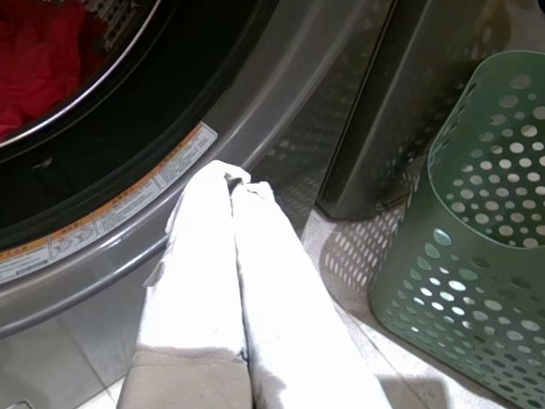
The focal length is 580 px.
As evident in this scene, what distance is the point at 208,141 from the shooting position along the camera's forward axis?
1.729ft

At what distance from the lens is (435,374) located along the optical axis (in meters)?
0.805

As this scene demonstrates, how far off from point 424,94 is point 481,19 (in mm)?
102

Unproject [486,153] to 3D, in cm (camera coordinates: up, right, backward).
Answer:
(6.5, 27.2, -81.4)

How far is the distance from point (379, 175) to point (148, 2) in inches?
16.23

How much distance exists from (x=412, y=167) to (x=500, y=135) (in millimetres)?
113

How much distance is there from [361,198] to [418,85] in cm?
21.2

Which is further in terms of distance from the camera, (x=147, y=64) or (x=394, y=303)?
(x=394, y=303)

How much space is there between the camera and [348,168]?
0.792 meters

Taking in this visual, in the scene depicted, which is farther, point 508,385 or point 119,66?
point 508,385

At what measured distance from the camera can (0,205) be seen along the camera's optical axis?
16.76 inches

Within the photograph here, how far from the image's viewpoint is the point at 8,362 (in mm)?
492

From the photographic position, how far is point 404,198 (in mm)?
908

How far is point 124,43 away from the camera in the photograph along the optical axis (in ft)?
1.733

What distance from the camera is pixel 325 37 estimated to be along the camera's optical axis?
0.523 m

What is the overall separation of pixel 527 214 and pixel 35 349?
670 millimetres

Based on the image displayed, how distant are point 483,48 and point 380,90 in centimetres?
11.3

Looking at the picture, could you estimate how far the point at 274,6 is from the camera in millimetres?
469

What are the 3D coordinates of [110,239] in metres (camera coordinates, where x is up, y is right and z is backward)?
(-0.030, -0.144, -0.500)

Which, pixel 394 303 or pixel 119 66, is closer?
pixel 119 66

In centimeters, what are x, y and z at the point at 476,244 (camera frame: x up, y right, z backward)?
(-3.8, 18.5, -57.8)
